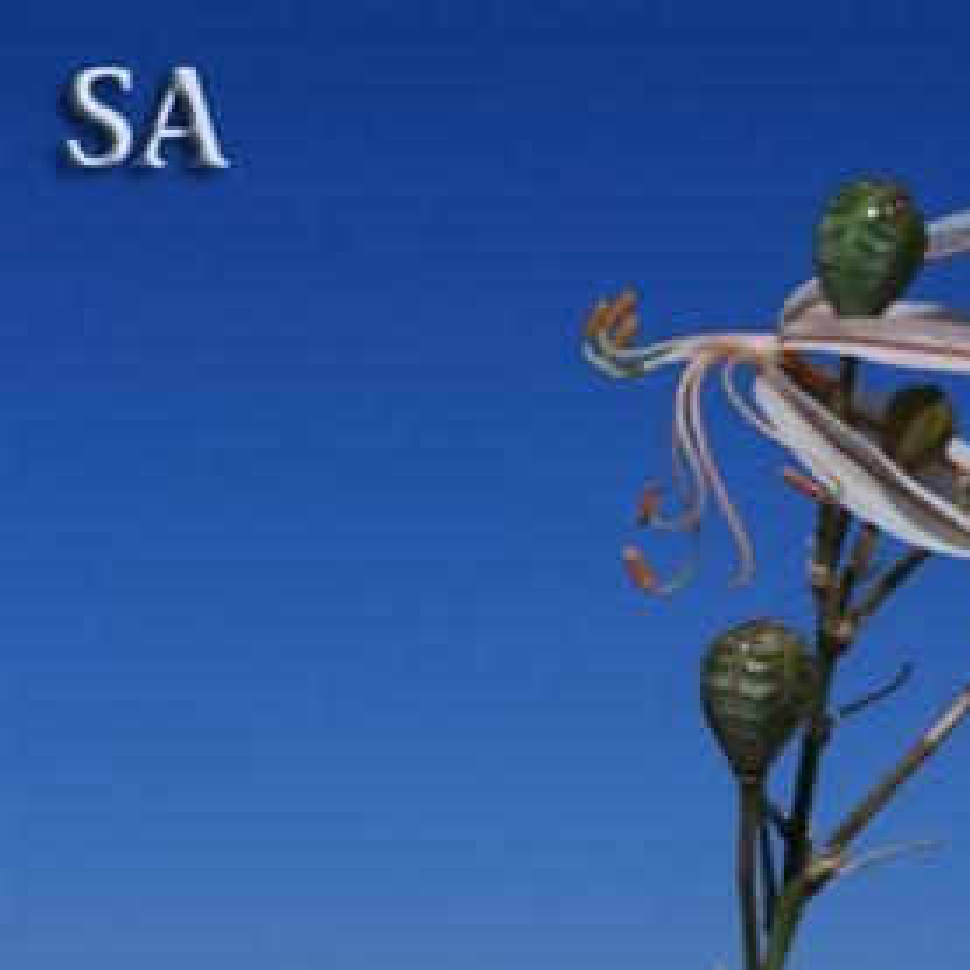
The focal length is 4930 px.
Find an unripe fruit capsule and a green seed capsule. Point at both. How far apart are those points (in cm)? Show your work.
Unripe fruit capsule: pixel (870, 246), depth ≈ 33.4 cm
Green seed capsule: pixel (758, 691), depth ≈ 32.9 cm
Offset across the image ≈ 3.2 cm
Depth offset = 33.4 - 32.9 = 0.5 cm
Straight-line distance = √(offset across the image² + depth offset²) = √(3.2² + 0.5²) = 3.2 cm
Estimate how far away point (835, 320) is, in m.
0.339
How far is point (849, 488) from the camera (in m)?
0.333
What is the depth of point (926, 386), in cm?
34.2
